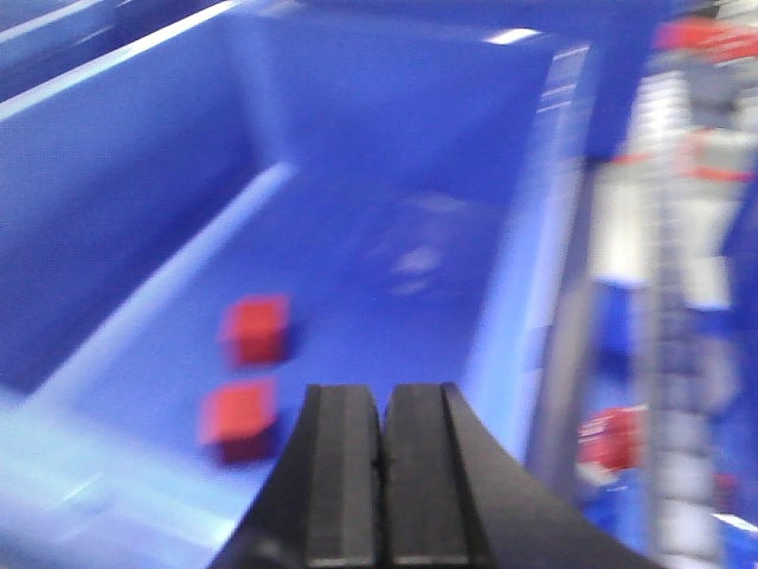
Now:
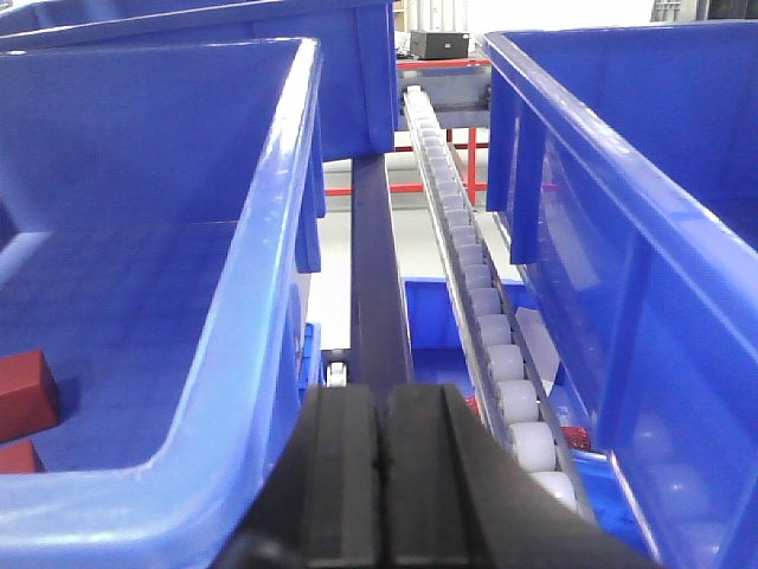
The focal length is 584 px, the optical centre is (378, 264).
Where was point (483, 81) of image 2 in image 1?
[740, 81]
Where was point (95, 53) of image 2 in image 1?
[368, 30]
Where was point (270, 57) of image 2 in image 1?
[526, 61]
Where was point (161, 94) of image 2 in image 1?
[415, 76]
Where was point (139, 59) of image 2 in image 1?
[404, 42]
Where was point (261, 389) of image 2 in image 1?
hidden
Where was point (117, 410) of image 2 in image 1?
[327, 363]
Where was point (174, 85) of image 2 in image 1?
[429, 71]
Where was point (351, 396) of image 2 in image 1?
on the gripper
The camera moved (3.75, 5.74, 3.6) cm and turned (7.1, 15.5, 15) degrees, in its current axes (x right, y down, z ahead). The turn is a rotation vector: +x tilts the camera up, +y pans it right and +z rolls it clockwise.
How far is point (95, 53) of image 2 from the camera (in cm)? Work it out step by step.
Same point in image 1: (368, 30)
Lens distortion: small
Without the rotation = (368, 30) rotated by (-7.1, -15.5, -15) degrees = (158, 131)
Disparity in y = 131 - 53 = 78 px
Pixels from centre = 131 - 264 = -133 px
Depth = (focal length * move down - pixels from centre * move ahead) / disparity = (584 * 5.74 - (-133) * 3.6) / 78 = (3352.16 - (-478.8)) / 78 = 3830.96 / 78 = 49.1 cm
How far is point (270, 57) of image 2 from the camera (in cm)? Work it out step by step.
Same point in image 1: (526, 61)
Lens distortion: small
Without the rotation = (526, 61) rotated by (-7.1, -15.5, -15) degrees = (319, 133)
Disparity in y = 133 - 57 = 76 px
Pixels from centre = 133 - 264 = -131 px
Depth = (focal length * move down - pixels from centre * move ahead) / disparity = (584 * 5.74 - (-131) * 3.6) / 76 = (3352.16 - (-471.6)) / 76 = 3823.76 / 76 = 50.3 cm
